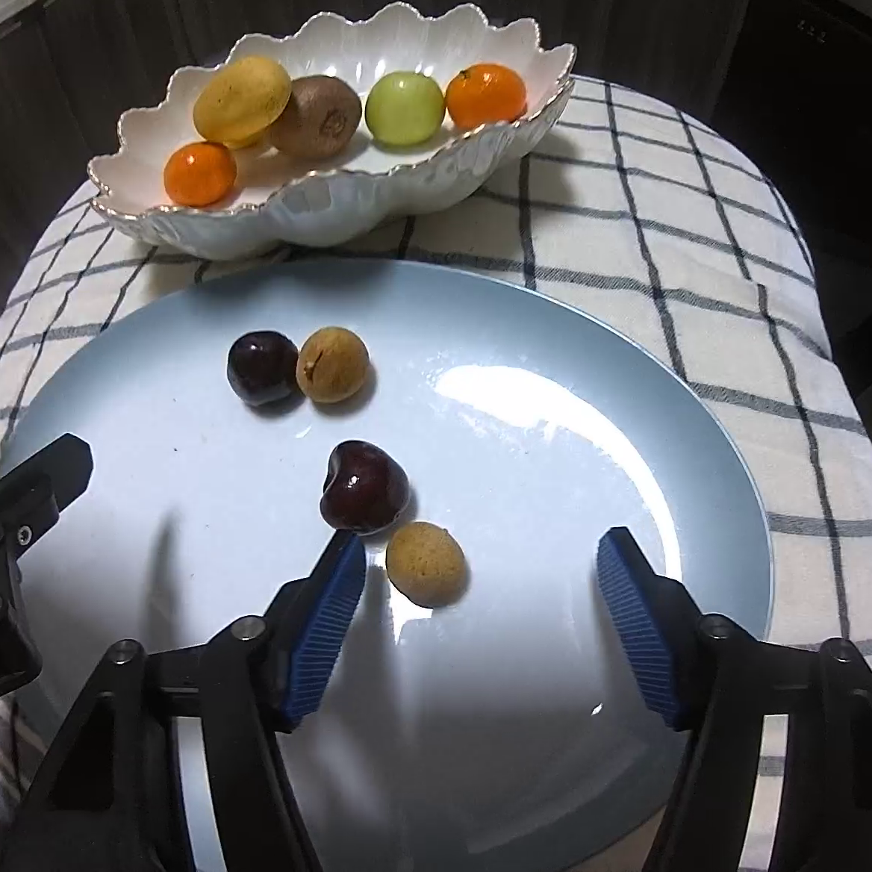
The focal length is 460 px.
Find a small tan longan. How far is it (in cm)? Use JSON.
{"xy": [425, 560], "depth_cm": 12.1}
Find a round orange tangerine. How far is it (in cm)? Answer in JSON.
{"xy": [201, 172], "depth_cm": 19.8}
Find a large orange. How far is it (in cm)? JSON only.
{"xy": [487, 92], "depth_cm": 21.3}
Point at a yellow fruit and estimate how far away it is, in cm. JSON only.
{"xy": [247, 95], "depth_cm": 17.1}
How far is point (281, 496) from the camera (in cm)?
15.0
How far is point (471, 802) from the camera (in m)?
0.102
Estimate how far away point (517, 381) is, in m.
0.170
